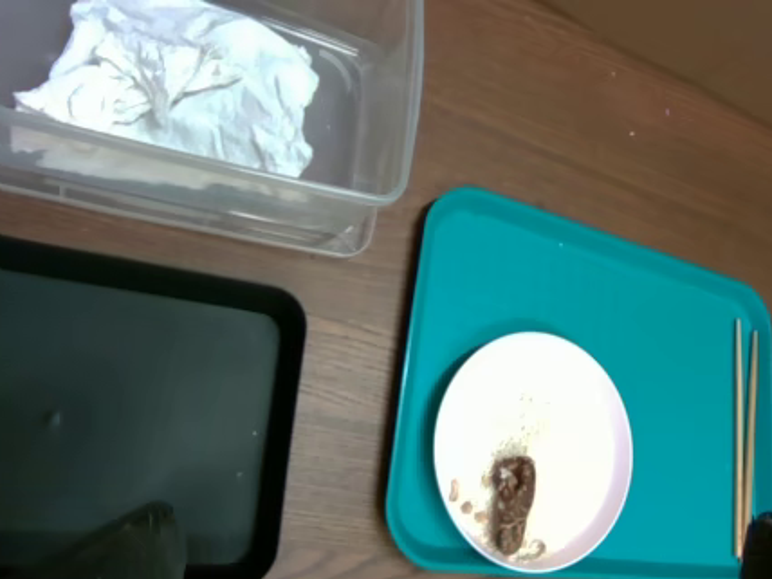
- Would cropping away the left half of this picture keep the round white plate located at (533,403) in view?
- yes
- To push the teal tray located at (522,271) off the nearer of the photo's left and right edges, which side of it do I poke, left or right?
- left
